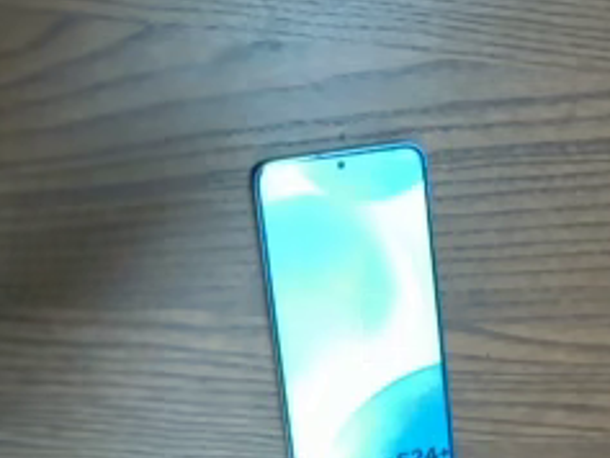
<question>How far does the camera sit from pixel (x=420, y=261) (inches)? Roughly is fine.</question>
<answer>15 in</answer>
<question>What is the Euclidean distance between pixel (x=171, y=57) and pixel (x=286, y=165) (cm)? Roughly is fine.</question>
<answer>7 cm</answer>
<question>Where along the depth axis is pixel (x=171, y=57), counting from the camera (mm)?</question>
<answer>345 mm</answer>
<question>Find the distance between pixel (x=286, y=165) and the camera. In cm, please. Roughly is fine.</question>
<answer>35 cm</answer>
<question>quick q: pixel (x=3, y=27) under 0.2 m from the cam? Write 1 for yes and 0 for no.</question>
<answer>0</answer>
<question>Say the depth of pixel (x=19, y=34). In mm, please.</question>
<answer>333 mm</answer>
